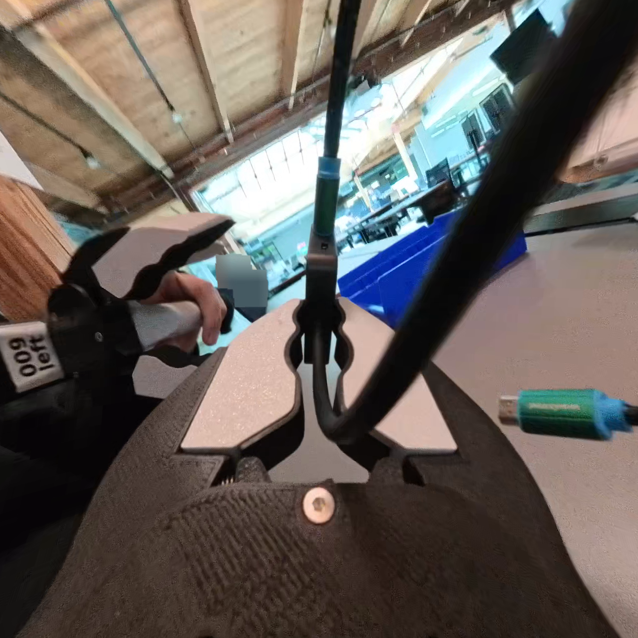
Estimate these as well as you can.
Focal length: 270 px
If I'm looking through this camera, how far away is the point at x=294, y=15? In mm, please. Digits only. 3204
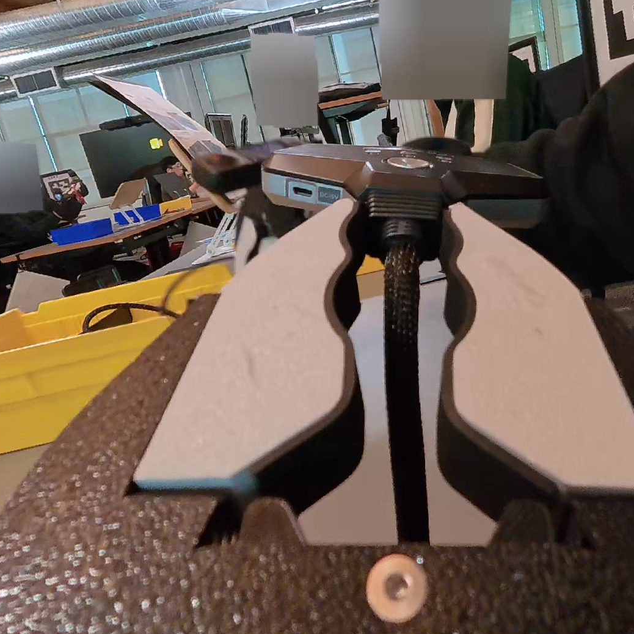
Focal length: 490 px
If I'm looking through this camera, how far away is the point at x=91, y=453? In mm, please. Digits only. 75
